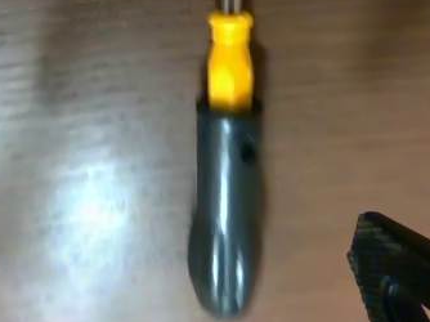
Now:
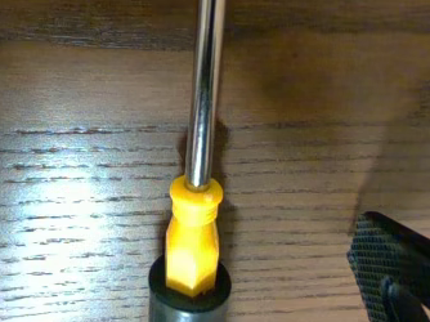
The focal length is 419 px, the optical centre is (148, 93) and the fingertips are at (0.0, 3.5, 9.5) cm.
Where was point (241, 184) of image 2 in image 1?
[268, 25]
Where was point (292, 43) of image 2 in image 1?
out of view
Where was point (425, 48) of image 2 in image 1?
out of view
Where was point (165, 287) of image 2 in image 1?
[209, 106]
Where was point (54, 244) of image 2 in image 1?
[115, 92]
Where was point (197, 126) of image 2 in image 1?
out of view
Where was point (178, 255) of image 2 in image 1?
[218, 72]
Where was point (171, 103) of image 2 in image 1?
out of view
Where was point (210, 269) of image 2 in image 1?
[246, 87]
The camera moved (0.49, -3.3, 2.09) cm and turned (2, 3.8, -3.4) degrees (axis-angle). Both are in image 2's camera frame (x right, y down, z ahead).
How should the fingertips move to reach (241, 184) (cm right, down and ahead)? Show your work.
Match in image 1: (268, 25)
Lens distortion: small
With the camera's turn undone = (268, 25) rotated by (-2, -3.8, 3.4) degrees = (241, 47)
Parallax in y = 47 - 184 = -137 px
Pixels from centre = 47 - 93 = -46 px
Depth = (focal length * move down - pixels from centre * move ahead) / parallax = (419 * (-3.3) - (-46) * 2.09) / (-137) = (-1382.7 - (-96.14)) / (-137) = -1286.56 / (-137) = 9.4 cm
Right of the camera = (x - centre x) * depth / focal length = (241 - 148) * 9.4 / 419 = 2.1 cm
Down from the camera = (y - centre y) * depth / focal length = (184 - 93) * 9.4 / 419 = 2.0 cm
From the fingertips = (right, down, depth) - fingertips = (2.1, 2.0, 9.4) - (0.0, 3.5, 9.5) = (2.1, -1.5, -0.1) cm
Would the fingertips close on that exact spot? maybe
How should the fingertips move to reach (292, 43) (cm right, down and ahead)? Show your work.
Match in image 1: out of view, so can't triangulate
Depth by eye: about 8.1 cm
Right of the camera = (x - centre x) * depth / focal length = (292 - 148) * 8.1 / 419 = 2.8 cm
Down from the camera = (y - centre y) * depth / focal length = (43 - 93) * 8.1 / 419 = -1.0 cm
From the fingertips = (right, down, depth) - fingertips = (2.8, -1.0, 8.1) - (0.0, 3.5, 9.5) = (2.8, -4.5, -1.4) cm
Would the fingertips close on that exact spot? no
